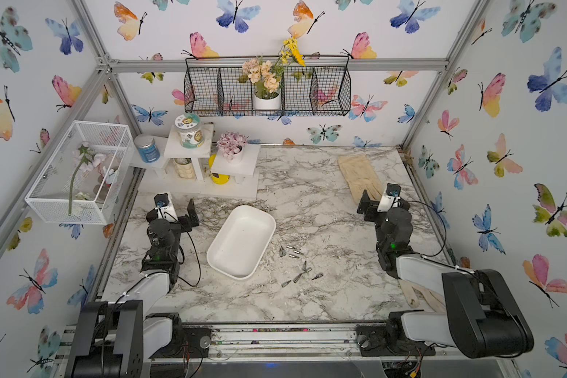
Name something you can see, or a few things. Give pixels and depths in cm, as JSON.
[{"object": "green lidded jar", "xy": [190, 135], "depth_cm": 86.5}, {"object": "white pot with flowers", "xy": [266, 75], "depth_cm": 82.7}, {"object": "beige jar under shelf", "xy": [184, 168], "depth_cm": 105.9}, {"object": "yellow round object", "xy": [220, 179], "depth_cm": 105.9}, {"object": "white wire mesh basket", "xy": [83, 172], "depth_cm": 75.7}, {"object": "pink flower pot", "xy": [231, 144], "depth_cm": 88.3}]
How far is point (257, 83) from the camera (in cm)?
82.7
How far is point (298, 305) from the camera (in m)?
0.821
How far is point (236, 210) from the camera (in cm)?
95.9
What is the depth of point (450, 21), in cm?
85.9
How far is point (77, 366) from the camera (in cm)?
40.7
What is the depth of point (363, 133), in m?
1.200
